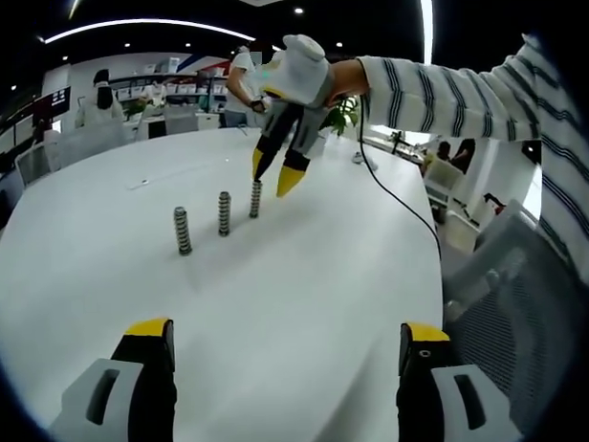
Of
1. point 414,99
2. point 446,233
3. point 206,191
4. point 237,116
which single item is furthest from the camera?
point 237,116

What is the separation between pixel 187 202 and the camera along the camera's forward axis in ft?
1.04

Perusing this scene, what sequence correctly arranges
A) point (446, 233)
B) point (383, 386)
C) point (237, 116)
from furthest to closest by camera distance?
point (237, 116) → point (446, 233) → point (383, 386)

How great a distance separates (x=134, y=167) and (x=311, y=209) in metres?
0.51

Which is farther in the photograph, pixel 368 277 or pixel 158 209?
pixel 158 209

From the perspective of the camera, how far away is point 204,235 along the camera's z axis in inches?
9.87

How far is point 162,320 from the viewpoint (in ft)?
0.27

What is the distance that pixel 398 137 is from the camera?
8.353 ft

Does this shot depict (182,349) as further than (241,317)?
No

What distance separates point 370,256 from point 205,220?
249mm

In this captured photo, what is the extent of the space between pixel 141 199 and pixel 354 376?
413 mm

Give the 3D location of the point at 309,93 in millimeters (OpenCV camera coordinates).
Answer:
(16, -132, 179)

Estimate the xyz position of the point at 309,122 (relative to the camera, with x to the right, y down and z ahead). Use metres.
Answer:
(0.018, -0.116, 0.220)

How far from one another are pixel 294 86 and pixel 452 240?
1444 mm

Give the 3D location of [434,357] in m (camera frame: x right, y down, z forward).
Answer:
(0.063, 0.059, 0.058)

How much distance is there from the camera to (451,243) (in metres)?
1.09

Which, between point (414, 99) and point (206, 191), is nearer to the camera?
point (414, 99)

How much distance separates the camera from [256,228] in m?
0.29

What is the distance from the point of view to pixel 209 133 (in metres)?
0.95

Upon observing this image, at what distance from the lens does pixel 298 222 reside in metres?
0.32

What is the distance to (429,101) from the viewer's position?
7.35 inches

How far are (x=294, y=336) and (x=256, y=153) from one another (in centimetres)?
23.2

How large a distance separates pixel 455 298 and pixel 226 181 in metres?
0.49
